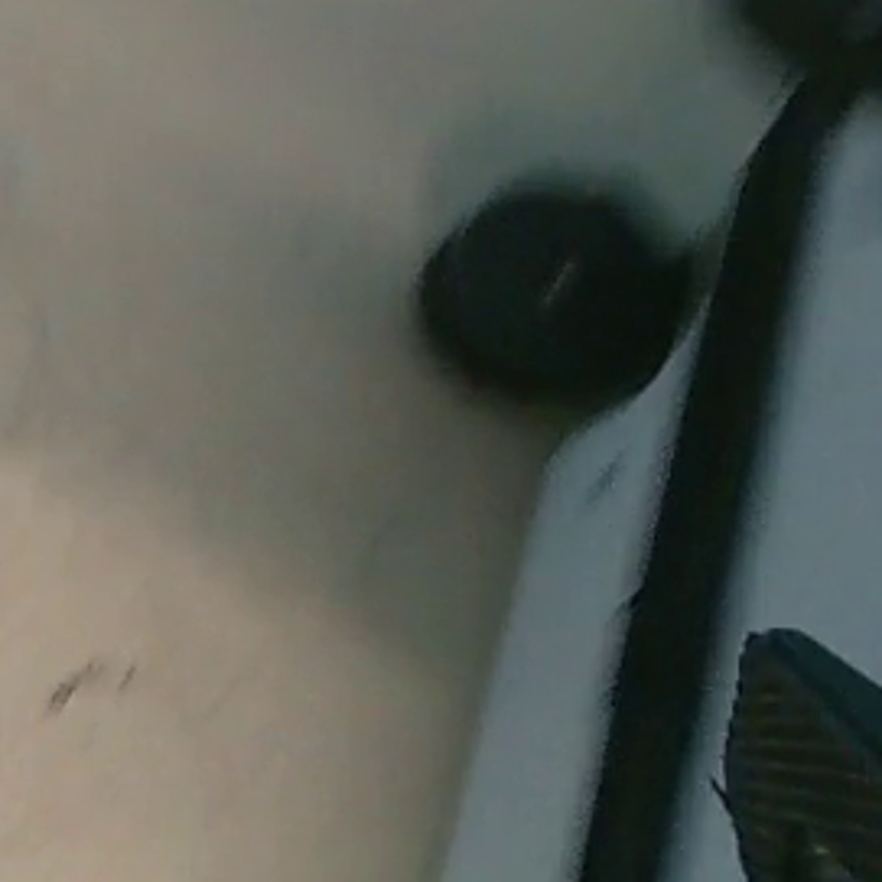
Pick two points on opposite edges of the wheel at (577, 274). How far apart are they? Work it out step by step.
True size ≈ 6.3 cm
Edges: (481, 385), (631, 213)
Apparent size = √((631 - 481)² + (385 - 213)²) = 228 px
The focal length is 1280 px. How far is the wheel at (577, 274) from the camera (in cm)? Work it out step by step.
Distance = focal length · true size / apparent size = 1280 · 6.3 / 228 = 35.4 cm
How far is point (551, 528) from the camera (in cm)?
33.6
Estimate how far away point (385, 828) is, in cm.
30.9
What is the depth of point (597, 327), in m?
0.336
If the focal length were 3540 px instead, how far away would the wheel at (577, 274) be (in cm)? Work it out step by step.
Distance = focal length · true size / apparent size = 3540 · 6.3 / 228 = 97.8 cm
